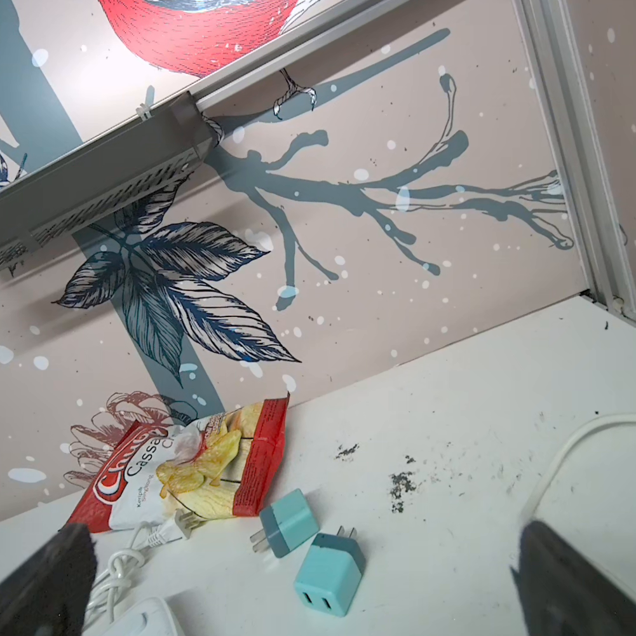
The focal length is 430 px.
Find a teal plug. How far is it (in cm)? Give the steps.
Location: (335, 565)
Endpoints: (305, 557), (360, 580)
Size in pixels = sqrt((360 - 305)^2 + (580 - 557)^2) = 60 px
True size: about 4.5 cm
Depth = focal length * true size / size in pixels = 430 * 4.5 / 60 = 32.2 cm
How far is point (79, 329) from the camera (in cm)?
66.1
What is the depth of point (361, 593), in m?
0.325
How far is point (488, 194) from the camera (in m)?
0.573
